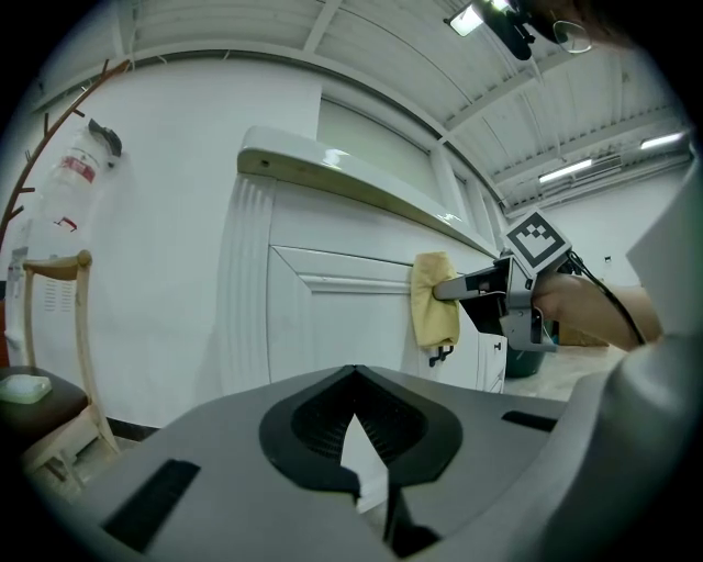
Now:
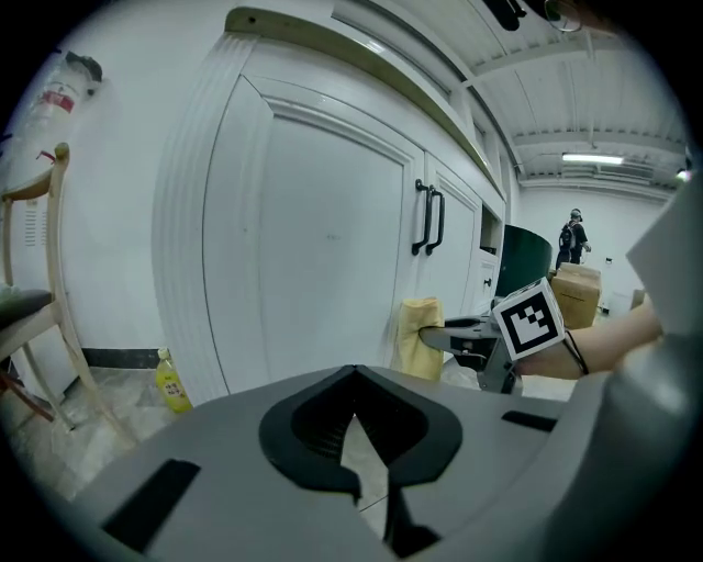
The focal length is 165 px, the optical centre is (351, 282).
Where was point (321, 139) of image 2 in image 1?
[352, 305]
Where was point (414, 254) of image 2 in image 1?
[431, 365]
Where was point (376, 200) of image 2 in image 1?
[398, 338]
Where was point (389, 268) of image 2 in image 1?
hidden
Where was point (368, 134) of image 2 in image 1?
[387, 282]
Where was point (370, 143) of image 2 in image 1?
[390, 290]
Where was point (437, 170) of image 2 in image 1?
hidden
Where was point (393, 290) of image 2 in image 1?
hidden
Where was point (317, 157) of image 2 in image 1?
[352, 323]
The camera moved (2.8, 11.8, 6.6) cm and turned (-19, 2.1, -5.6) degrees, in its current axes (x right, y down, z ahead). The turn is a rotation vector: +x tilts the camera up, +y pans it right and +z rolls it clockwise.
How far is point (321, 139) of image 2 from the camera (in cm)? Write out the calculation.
In image 1: (352, 305)
Lens distortion: too large to triangulate
Depth ≈ 15.1 cm
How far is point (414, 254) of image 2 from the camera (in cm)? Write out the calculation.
In image 1: (431, 365)
Lens distortion: too large to triangulate
Depth ≈ 25.9 cm
